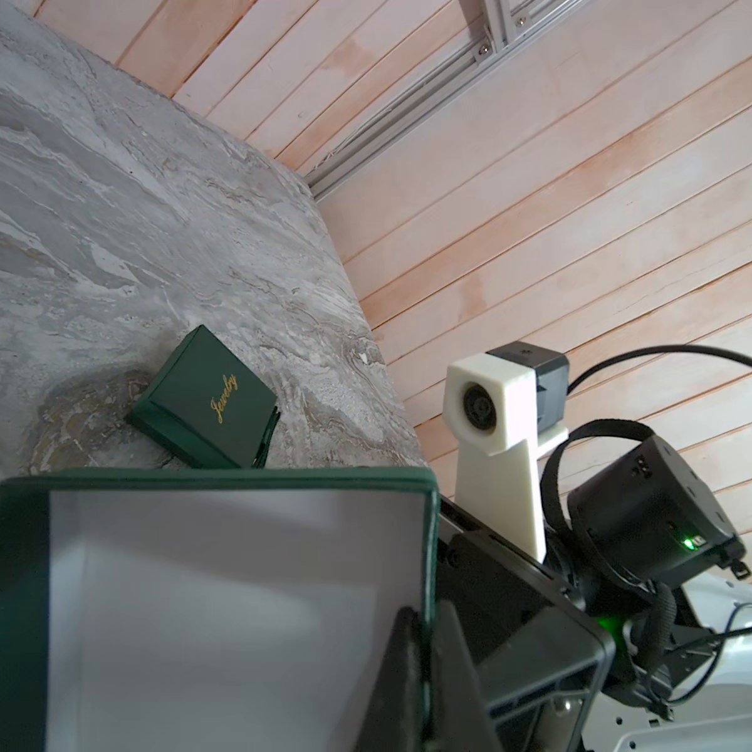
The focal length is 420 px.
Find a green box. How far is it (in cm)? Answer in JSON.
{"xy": [205, 408], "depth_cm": 29.9}
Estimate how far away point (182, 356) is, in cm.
30.0
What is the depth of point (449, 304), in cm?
72.7
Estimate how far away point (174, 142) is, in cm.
44.1
